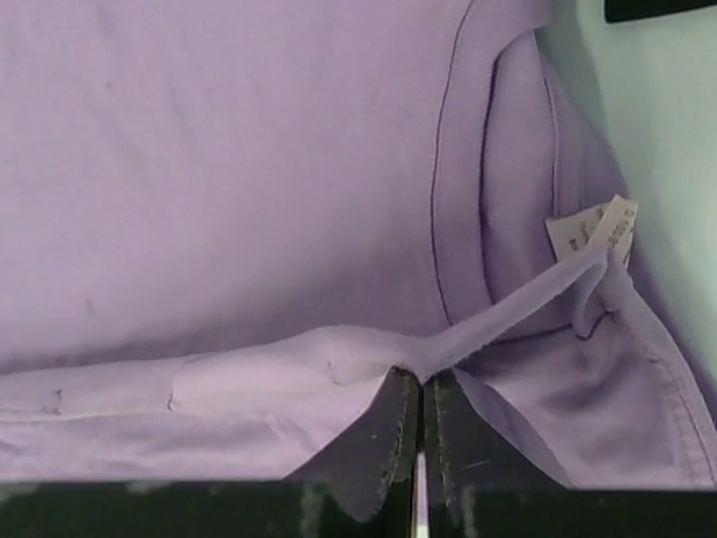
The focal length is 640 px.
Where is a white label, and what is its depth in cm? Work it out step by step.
Position in the image: (593, 227)
Endpoints: (546, 222), (632, 233)
Span in pixels = √((632 - 546)² + (233 - 222)²) = 87 px
Actual span ≈ 3.0 cm
Depth = focal length · actual span / span in pixels = 640 · 3.0 / 87 = 22.1 cm
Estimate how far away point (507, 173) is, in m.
0.23
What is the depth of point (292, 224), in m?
0.30
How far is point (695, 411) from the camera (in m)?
0.22
